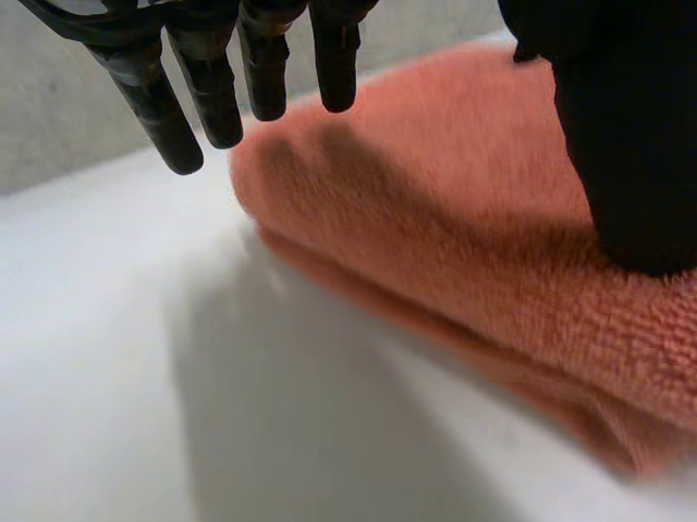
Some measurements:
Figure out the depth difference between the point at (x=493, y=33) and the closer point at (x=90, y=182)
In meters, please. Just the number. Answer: 0.23
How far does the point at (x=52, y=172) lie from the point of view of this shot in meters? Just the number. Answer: 0.55
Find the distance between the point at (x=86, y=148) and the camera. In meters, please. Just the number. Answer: 0.55
